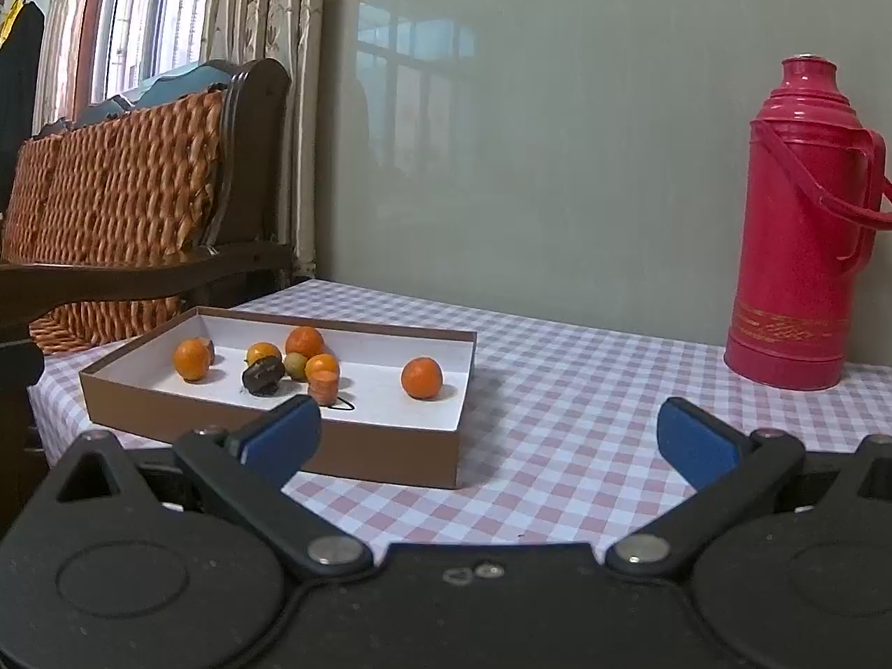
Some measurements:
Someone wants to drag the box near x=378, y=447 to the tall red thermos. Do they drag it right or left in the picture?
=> right
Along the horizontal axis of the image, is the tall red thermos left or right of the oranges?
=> right
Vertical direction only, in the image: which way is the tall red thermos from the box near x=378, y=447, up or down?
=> up
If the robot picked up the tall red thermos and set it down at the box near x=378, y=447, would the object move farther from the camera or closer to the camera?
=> closer
